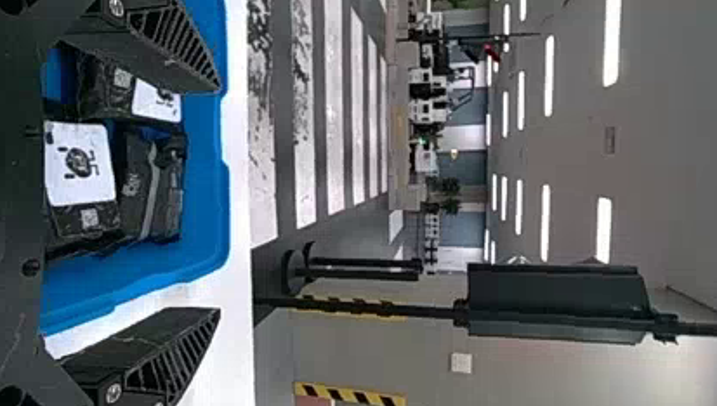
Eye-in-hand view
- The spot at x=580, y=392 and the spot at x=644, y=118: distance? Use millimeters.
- 2404 mm.
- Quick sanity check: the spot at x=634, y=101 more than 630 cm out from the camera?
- No.
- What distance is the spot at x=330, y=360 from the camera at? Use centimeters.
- 263.0 cm.
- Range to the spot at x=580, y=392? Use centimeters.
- 225.1 cm.
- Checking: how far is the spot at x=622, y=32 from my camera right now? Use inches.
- 142.3 in.
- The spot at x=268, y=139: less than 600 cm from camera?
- Yes.
